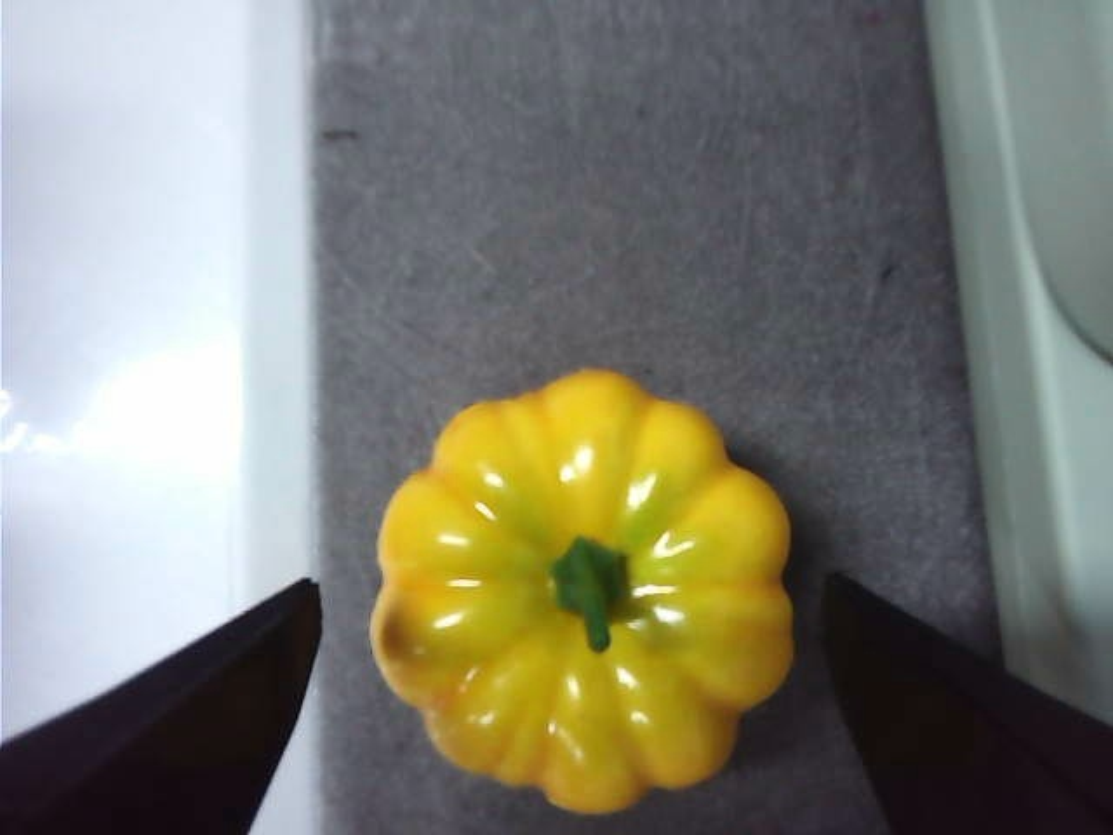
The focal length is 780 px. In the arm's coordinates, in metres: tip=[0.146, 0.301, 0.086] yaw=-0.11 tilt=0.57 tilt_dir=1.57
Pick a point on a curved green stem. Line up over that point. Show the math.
Curved green stem: pixel (588, 574)
Going straight down, the gripper lands at: (578, 601)
Offset right in the picture ~ 0.002 m
Offset up in the picture ~ 0.004 m
Picture right, in the arm's axes = (cos(yaw), sin(yaw)) = (cos(-0.11), sin(-0.11)) = (0.994, -0.110)
Picture up, in the arm's axes = (-sin(yaw), cos(yaw)) = (0.110, 0.994)
Move = offset right * picture right + offset up * picture up = 0.002 * (0.994, -0.110) + 0.004 * (0.110, 0.994) = (0.002, 0.004) m
New position = tip + move = (0.146, 0.301) + (0.002, 0.004) = (0.148, 0.305) m
Distance to move = sqrt(0.002**2 + 0.004**2) = 0.004 m
Lined up before moving (within 0.02 m)? 0.004 < 0.02, so yes
